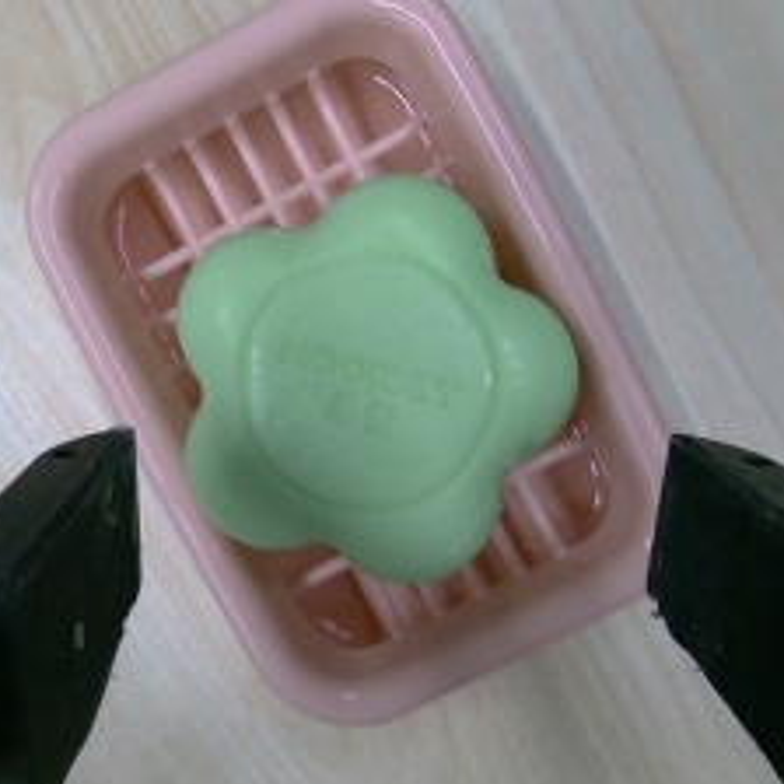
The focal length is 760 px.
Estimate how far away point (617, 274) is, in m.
0.161
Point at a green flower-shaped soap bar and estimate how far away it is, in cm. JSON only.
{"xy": [386, 369], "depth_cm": 11.3}
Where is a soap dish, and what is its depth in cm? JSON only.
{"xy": [334, 96], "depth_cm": 15.4}
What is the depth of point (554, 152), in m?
0.160
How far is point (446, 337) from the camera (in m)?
0.113
